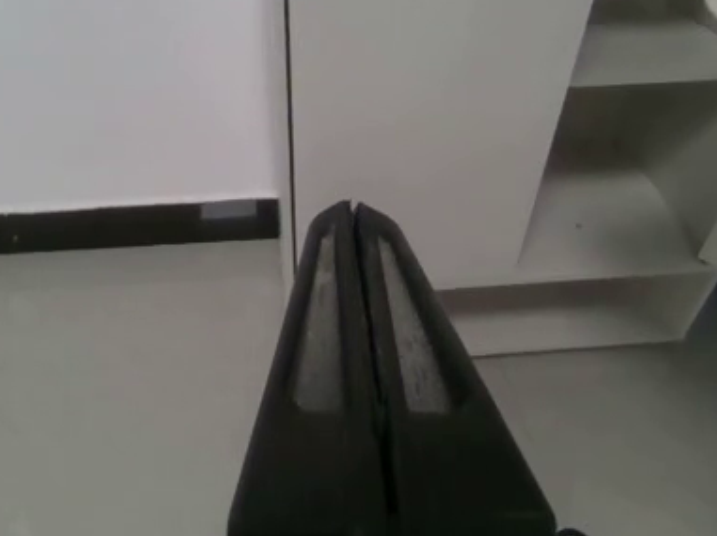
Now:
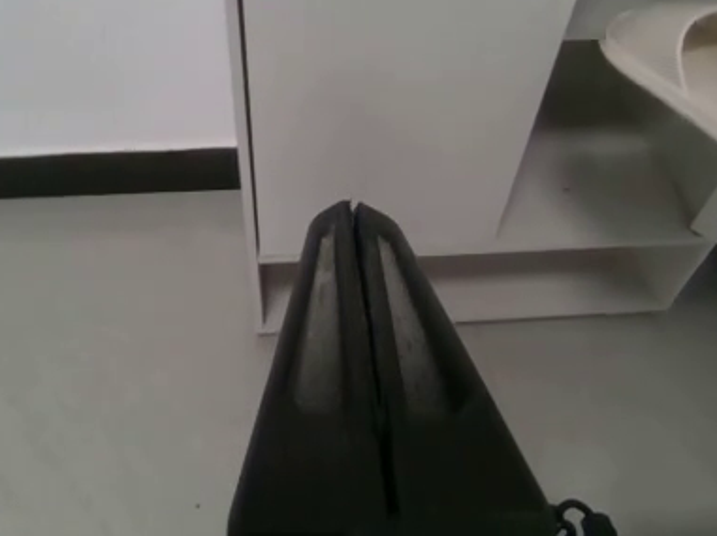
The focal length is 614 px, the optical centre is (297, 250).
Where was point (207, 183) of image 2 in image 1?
[239, 233]
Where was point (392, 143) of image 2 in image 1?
[421, 181]
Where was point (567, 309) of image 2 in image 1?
[586, 341]
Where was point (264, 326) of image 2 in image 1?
hidden
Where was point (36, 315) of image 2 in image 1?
[81, 357]
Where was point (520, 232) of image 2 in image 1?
[538, 265]
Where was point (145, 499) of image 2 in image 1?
[192, 528]
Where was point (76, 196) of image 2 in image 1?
[115, 247]
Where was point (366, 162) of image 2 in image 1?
[397, 199]
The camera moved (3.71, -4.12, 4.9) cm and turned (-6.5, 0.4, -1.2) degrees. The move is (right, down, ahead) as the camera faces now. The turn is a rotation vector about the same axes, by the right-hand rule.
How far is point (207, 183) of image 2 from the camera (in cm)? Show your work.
In image 1: (239, 233)
Lens distortion: small
With the camera's turn undone = (239, 233) rotated by (6.5, -0.4, 1.2) degrees = (235, 161)
Shift in x = 235 − 207 = 28 px
Pixels from centre = 235 − 297 = -62 px
Depth = (focal length × move right − pixels from centre × move ahead) / shift = (614 × 3.71 − (-62) × 4.9) / 28 = (2277.94 − (-303.8)) / 28 = 2581.74 / 28 = 92.2 cm
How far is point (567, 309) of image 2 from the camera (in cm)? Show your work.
In image 1: (586, 341)
Lens distortion: small
With the camera's turn undone = (586, 341) rotated by (6.5, -0.4, 1.2) degrees = (576, 276)
Shift in y = 276 − 309 = -33 px
Pixels from centre = 276 − 250 = 26 px
Depth = (focal length × move down − pixels from centre × move ahead) / shift = (614 × (-4.12) − 26 × 4.9) / (-33) = (-2529.68 − 127.4) / (-33) = -2657.08 / (-33) = 80.5 cm
